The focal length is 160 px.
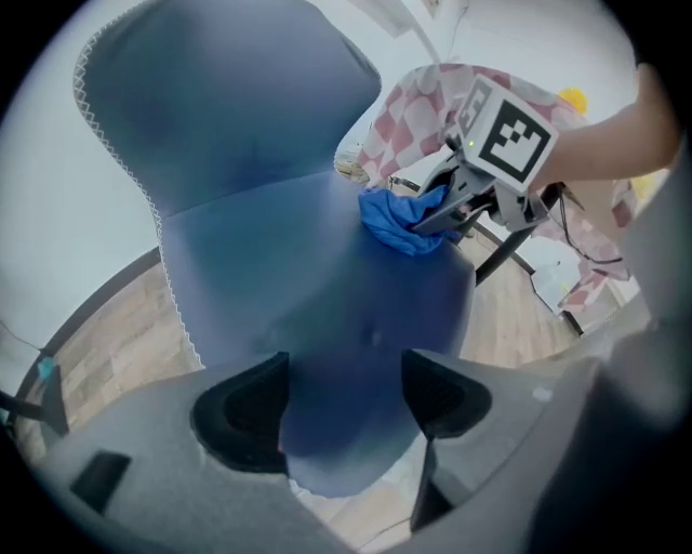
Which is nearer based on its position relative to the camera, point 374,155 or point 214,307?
point 214,307

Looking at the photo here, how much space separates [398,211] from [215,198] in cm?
27.1

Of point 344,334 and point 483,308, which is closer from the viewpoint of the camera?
point 344,334

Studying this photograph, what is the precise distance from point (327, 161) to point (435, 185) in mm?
253

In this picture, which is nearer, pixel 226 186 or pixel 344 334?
pixel 344 334

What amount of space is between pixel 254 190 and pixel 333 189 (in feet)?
0.465

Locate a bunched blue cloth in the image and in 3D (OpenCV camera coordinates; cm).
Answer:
(398, 221), at (6.4, -6.7, 19.3)

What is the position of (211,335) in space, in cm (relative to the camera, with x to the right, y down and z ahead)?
(-10.8, 4.9, 10.4)

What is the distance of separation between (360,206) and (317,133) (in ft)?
0.682

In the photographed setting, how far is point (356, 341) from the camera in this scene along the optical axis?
0.131 metres

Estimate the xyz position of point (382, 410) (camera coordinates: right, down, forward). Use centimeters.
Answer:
(2.7, 10.3, 10.2)

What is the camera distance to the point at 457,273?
220mm

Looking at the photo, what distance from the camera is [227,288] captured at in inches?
5.17

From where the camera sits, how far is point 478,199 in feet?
0.431

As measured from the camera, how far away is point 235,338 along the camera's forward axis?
109 millimetres

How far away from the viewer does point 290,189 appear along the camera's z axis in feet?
0.849

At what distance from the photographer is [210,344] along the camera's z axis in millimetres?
99

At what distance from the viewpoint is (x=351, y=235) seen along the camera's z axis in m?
0.215
